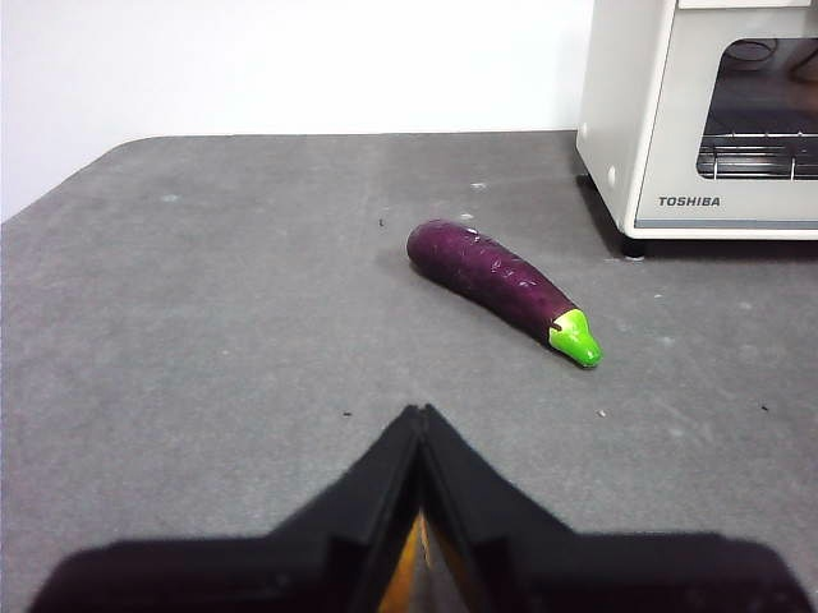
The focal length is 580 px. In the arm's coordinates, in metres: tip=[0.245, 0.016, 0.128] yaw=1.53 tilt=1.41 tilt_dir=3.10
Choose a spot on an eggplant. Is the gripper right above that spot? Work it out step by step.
Eggplant: at (450, 252)
Spot straight below the gripper: below the picture
Gap right in the picture ~ 0.020 m
Gap up in the picture ~ 0.264 m
Picture right, in the arm's axes = (cos(yaw), sin(yaw)) = (cos(1.53), sin(1.53)) = (0.041, 0.999)
Picture up, in the arm's axes = (-sin(yaw), cos(yaw)) = (-0.999, 0.041)
Move = gap right * picture right + gap up * picture up = 0.020 * (0.041, 0.999) + 0.264 * (-0.999, 0.041) = (-0.263, 0.031) m
Target = tip + move = (0.245, 0.016) + (-0.263, 0.031) = (-0.018, 0.047) m
Distance to move = sqrt((-0.263)**2 + 0.031**2) = 0.265 m
Lined up (within 0.02 m)? 0.265 >= 0.02, so no
